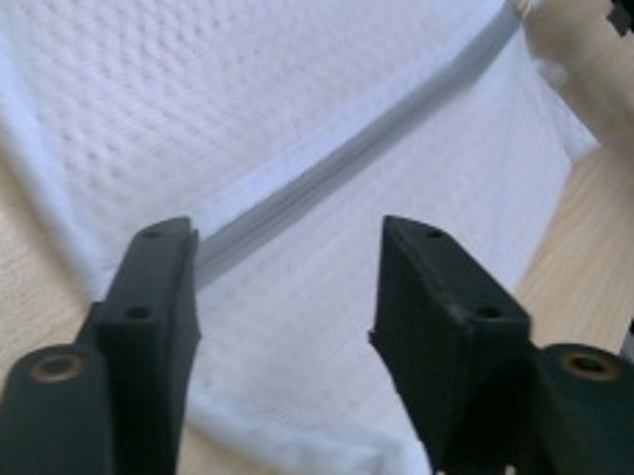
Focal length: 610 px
How far into the scene is the surface at <453, 23>, counting from the camera?
a) 0.56 m b) 0.30 m
b

Pick the farther one: the surface at <613, 398> or the surface at <328, 222>.
a) the surface at <613, 398> b) the surface at <328, 222>
b

Give the depth of the surface at <604, 46> relative to the camera.
a) 2.13 m b) 0.99 m c) 0.46 m d) 0.22 m
c

How far away does the surface at <551, 431> sit from the point where this was shot?
a) 0.10 m b) 0.07 m
b

